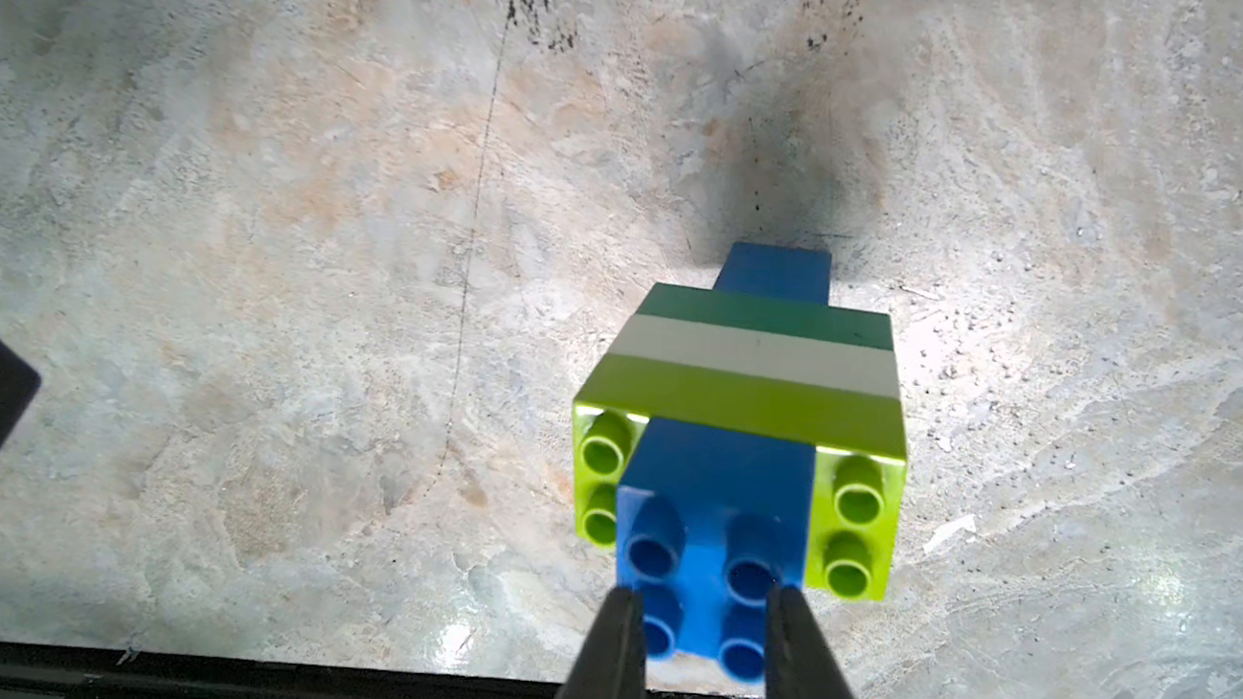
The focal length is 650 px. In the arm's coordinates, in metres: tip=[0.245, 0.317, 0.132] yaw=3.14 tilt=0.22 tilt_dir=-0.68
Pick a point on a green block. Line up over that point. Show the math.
Green block: pixel (860, 486)
Where the gripper would land: (708, 573)
Gap right in the picture ≈ 0.024 m
Gap up in the picture ≈ 0.006 m
Picture right, in the arm's axes = (cos(yaw), sin(yaw)) = (cos(3.14), sin(3.14)) = (-1.000, 0.002)
Picture up, in the arm's axes = (-sin(yaw), cos(yaw)) = (-0.002, -1.000)
Move = gap right × picture right + gap up × picture up = 0.024 × (-1.000, 0.002) + 0.006 × (-0.002, -1.000) = (-0.024, -0.006) m
Target = tip + move = (0.245, 0.317) + (-0.024, -0.006) = (0.221, 0.311) m
Distance to move = √((-0.024)² + (-0.006)²) = 0.025 m
Lined up already (within 0.02 m)? 0.025 ≥ 0.02, so no
